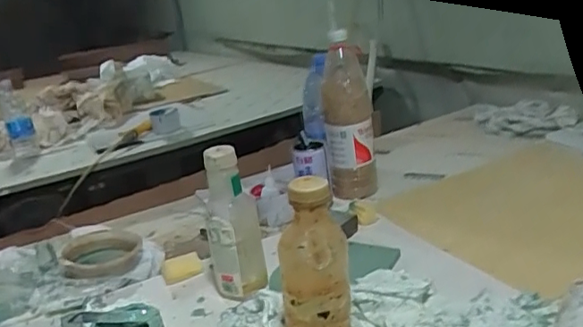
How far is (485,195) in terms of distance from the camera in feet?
3.23

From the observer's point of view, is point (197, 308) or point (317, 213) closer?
point (317, 213)

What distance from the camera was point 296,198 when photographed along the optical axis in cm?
54.1

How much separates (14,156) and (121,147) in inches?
14.26

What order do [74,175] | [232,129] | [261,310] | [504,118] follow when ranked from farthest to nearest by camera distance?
[232,129] → [74,175] → [504,118] → [261,310]

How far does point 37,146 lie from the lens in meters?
1.70

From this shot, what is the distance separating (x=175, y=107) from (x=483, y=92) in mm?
931

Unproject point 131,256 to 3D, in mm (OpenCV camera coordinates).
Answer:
(-259, 151, 904)

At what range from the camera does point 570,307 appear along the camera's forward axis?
0.50 metres

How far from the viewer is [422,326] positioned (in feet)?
1.91

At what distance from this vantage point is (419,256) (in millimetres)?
812

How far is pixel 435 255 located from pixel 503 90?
3.374 ft

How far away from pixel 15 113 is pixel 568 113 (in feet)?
4.83

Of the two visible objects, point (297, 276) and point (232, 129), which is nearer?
point (297, 276)

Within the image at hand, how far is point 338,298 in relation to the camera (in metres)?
0.57

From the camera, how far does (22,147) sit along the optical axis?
5.490ft

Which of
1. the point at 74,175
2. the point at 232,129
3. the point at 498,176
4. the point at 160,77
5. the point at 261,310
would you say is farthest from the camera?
the point at 160,77

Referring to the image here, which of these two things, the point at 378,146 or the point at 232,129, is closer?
the point at 378,146

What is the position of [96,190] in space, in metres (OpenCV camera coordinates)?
(-0.551, 0.077, 1.572)

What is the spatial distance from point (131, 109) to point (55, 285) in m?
1.14

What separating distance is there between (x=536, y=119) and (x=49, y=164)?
1223 mm

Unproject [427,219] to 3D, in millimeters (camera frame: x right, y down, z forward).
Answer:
(227, 93, 930)

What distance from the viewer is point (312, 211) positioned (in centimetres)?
54.3
